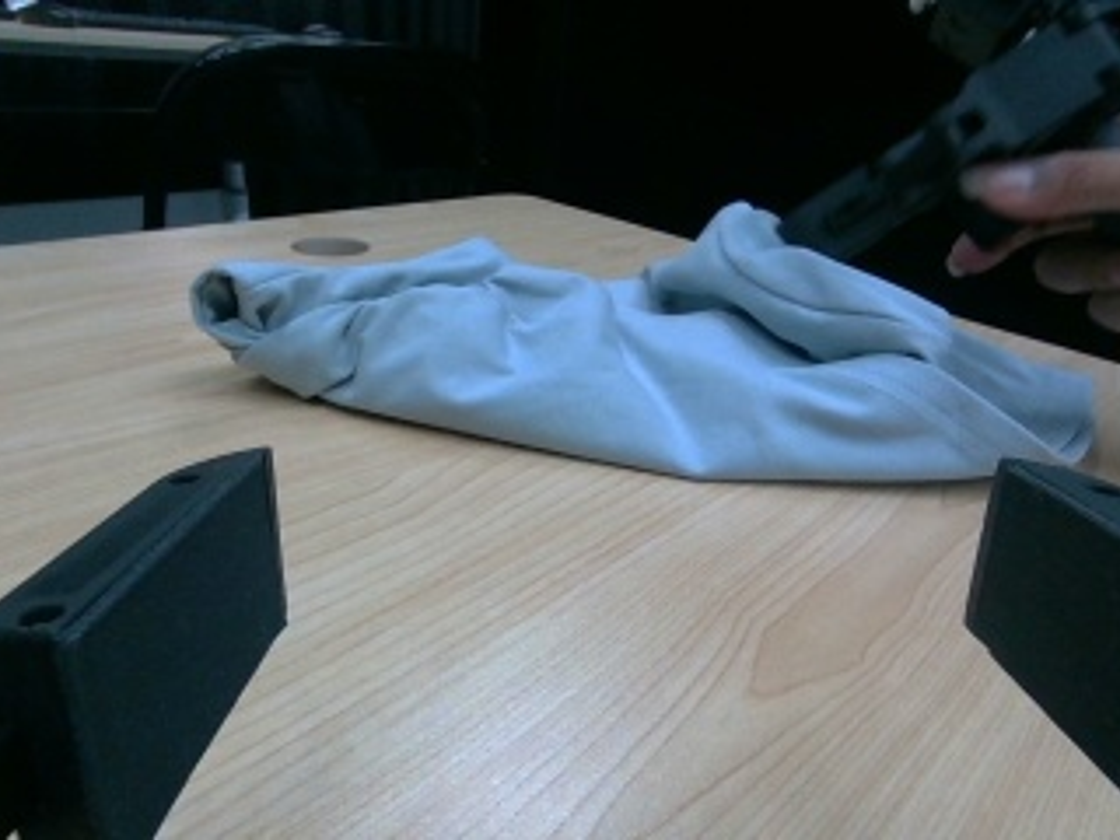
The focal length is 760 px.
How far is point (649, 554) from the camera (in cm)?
21.9
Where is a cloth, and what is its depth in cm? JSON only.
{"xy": [743, 365], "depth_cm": 27.1}
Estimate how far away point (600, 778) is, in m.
0.15
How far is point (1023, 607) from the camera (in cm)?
8.6
